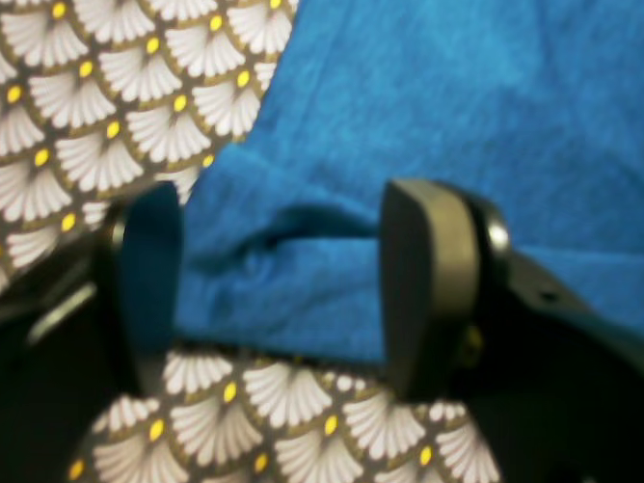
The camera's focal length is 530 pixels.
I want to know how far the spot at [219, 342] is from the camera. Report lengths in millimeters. 192 millimeters
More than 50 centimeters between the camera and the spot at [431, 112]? no
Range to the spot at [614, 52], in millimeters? 253 millimeters
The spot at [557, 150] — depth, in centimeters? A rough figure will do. 24 centimeters
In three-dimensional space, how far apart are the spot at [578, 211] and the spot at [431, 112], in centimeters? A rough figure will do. 8 centimeters
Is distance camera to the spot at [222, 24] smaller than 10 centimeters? no
